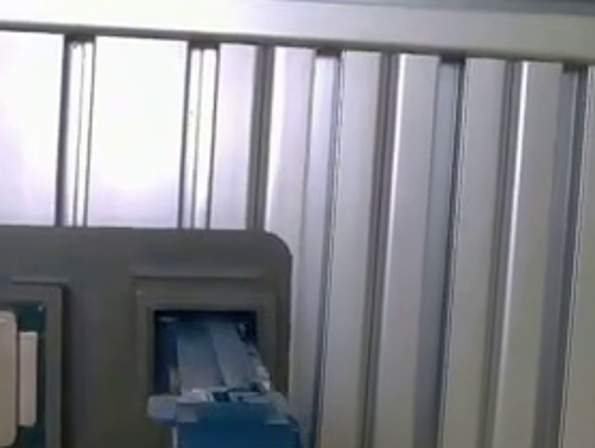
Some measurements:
Prompt: How far does the point at (208, 71) lie from the point of view of this shot? Answer in mm. A rough figure will do. Number only.
Response: 271

Prompt: Looking at this photo, what's the depth of the point at (93, 37)? Answer in mm. A rough figure will do. Number only.
Response: 264

Prompt: Find the depth of the point at (1, 185). Answer in mm. A rough figure will do. Number only.
Response: 259

Prompt: How much distance separates the camera from the point at (495, 277)? Answer in mm. A rough figure will do. Number only.
Response: 287

Prompt: What's the camera depth reading for the point at (465, 127)? Answer in mm. A rough figure will do. Number only.
Response: 284

